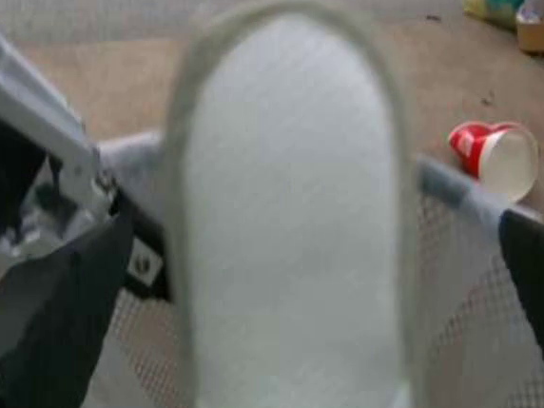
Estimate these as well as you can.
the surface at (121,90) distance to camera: 83.8 cm
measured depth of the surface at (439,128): 89.6 cm
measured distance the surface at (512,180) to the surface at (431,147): 15.5 cm
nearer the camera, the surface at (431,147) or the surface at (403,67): the surface at (431,147)
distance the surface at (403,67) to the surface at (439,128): 22.9 cm
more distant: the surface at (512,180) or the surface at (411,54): the surface at (411,54)
